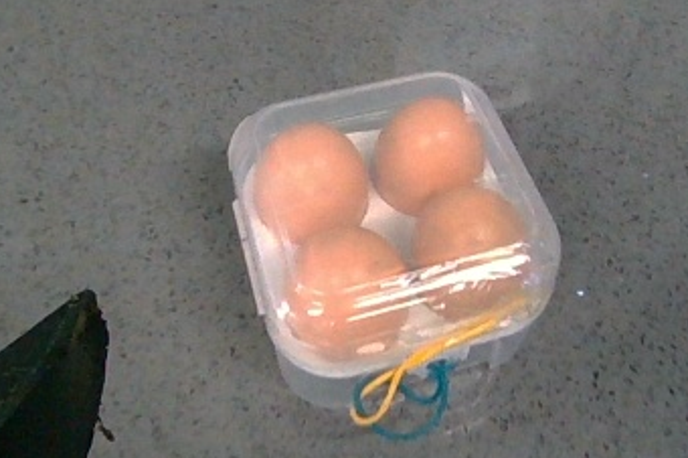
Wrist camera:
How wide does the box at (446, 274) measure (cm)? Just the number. 9.9
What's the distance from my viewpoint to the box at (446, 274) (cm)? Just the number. 25.0
